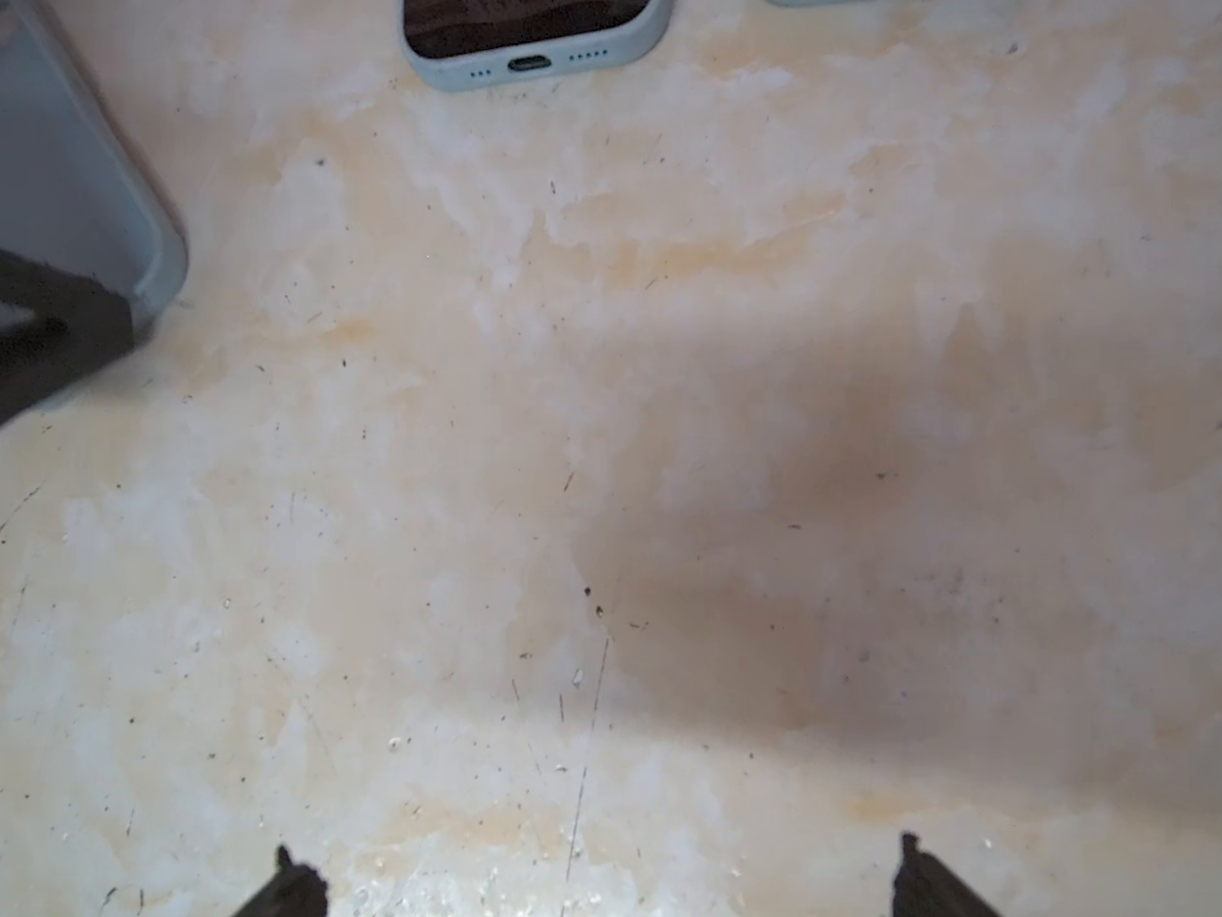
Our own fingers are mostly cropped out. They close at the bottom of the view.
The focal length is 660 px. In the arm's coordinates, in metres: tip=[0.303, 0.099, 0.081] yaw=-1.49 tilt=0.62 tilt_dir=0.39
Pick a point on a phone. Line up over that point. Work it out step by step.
Phone: at (493, 25)
Going straight down, the gripper lands at: (660, 795)
Gap right in the image: about -0.038 m
Gap up in the image: about 0.185 m
Image right, in the arm's axes = (cos(yaw), sin(yaw)) = (cos(-1.49), sin(-1.49)) = (0.081, -0.997)
Image up, in the arm's axes = (-sin(yaw), cos(yaw)) = (0.997, 0.081)
Move = gap right * image right + gap up * image up = -0.038 * (0.081, -0.997) + 0.185 * (0.997, 0.081) = (0.181, 0.053) m
Target = tip + move = (0.303, 0.099) + (0.181, 0.053) = (0.484, 0.152) m
Length of the move = sqrt(0.181^2 + 0.053^2) = 0.189 m
Lined up before moving (within 0.02 m)? 0.189 >= 0.02, so no
